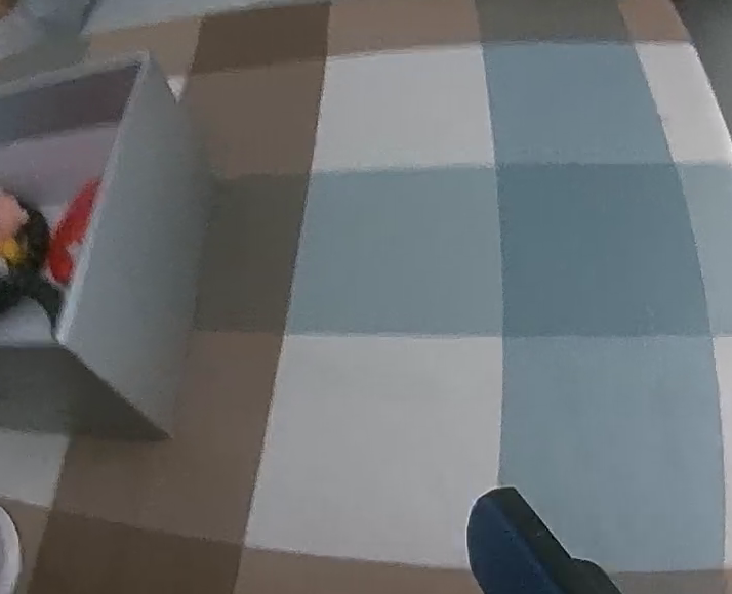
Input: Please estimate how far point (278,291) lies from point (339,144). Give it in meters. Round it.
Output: Estimated: 0.06 meters.
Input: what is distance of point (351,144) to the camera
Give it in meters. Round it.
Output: It's roughly 0.22 meters from the lens.
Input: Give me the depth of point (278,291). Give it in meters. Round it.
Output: I'd say 0.19 meters.
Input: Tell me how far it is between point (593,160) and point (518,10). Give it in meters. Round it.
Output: They're about 0.08 meters apart.
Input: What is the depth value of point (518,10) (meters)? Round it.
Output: I'd estimate 0.24 meters.
